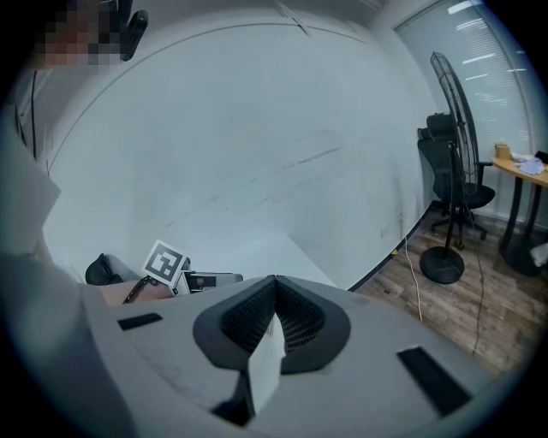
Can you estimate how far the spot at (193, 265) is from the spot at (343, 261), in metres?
0.933 metres
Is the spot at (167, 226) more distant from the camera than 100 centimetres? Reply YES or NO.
NO
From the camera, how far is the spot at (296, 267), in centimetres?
42.3 centimetres
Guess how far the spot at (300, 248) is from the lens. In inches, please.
27.8 inches
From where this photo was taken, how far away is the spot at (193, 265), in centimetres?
58.2 centimetres
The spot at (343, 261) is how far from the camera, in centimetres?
81.1 centimetres
